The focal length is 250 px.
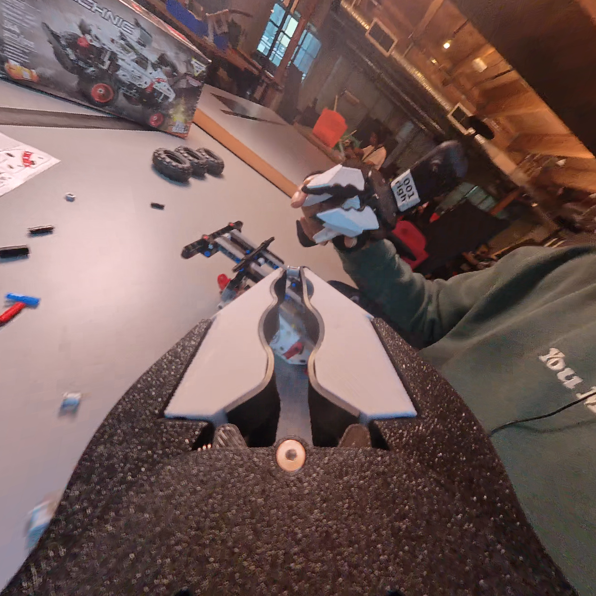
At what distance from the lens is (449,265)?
302.8cm

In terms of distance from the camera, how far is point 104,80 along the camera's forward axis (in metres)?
0.37

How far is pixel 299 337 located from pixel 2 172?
1.003ft

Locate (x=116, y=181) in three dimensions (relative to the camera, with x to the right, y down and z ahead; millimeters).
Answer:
(-223, -143, 308)

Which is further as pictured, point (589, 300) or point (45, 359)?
point (589, 300)

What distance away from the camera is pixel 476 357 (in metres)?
0.30

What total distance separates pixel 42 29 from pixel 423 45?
7.03 meters

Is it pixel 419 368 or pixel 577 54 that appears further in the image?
pixel 577 54

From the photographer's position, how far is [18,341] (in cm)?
15.4

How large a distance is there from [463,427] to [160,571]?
6.7 centimetres

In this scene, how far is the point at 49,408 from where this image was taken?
14.3cm

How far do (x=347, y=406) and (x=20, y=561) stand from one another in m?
0.16

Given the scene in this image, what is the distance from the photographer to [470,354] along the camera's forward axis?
1.010ft

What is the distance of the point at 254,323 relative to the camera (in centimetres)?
9.4

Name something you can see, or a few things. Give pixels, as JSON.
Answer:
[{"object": "paned window", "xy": [287, 35]}]

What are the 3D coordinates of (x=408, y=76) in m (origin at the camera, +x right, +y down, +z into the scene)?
(2.182, -4.355, 4.917)

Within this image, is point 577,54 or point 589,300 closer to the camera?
point 589,300

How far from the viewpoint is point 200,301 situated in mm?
259
